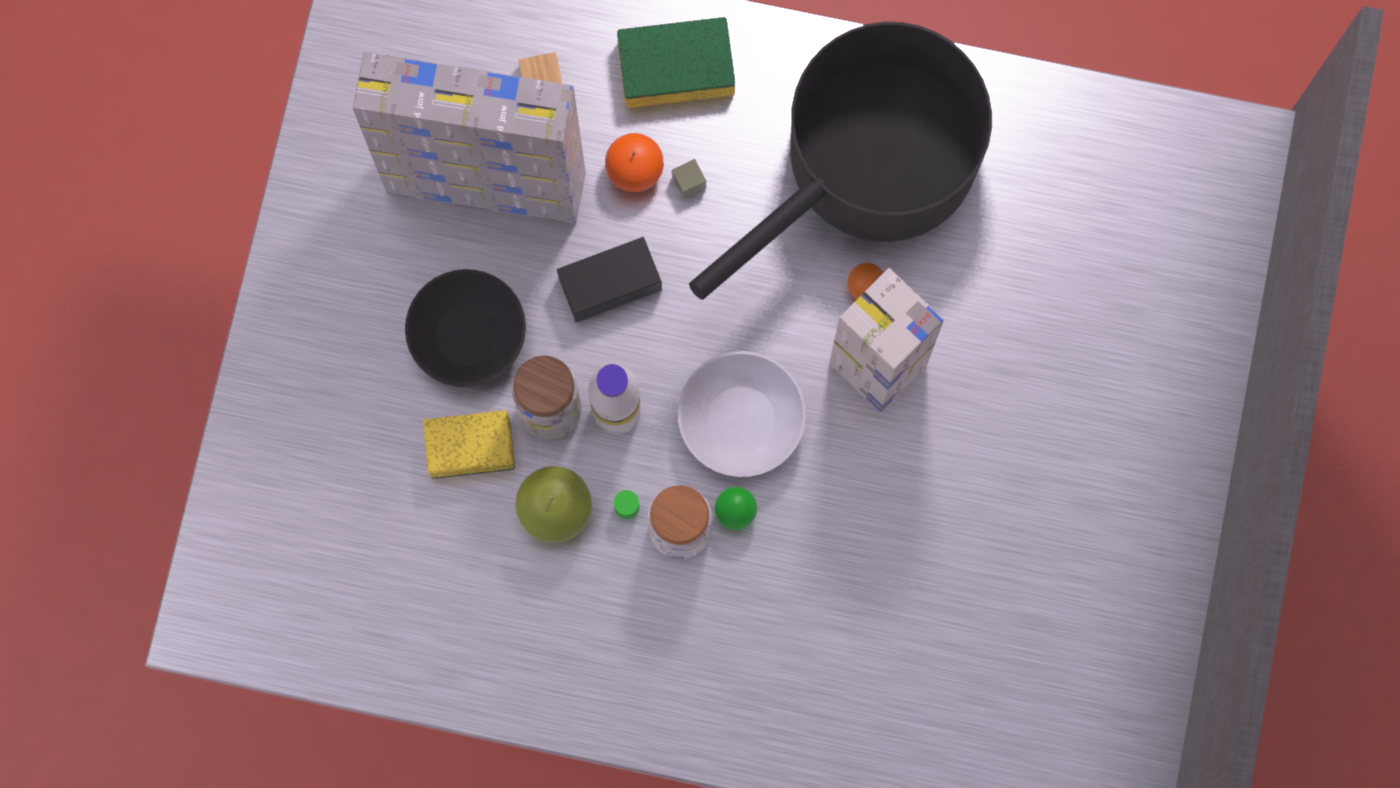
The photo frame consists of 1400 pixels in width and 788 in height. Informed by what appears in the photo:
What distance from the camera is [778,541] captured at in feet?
9.272

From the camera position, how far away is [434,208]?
9.498 ft

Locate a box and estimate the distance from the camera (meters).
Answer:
(609, 279), 2.840 meters

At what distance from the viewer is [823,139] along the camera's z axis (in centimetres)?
290.6

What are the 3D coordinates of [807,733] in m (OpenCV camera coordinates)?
(0.106, 0.335, 2.788)

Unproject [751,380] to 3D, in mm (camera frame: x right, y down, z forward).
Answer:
(52, -14, 2850)

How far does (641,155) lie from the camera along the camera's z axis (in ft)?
9.348

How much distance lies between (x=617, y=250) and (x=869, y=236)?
257 millimetres

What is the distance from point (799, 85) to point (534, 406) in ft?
1.367

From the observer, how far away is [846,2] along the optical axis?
364.1 centimetres

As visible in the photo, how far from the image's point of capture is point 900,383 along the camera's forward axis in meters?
2.788

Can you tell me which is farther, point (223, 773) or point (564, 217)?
point (223, 773)

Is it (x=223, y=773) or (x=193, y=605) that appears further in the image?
(x=223, y=773)

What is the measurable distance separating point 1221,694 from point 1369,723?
90.9 centimetres

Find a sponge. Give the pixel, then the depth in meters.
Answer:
(676,62), 2.887 meters

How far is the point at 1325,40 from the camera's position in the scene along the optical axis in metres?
3.631

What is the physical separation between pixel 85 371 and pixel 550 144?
1.138 m

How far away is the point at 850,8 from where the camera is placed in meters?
3.639
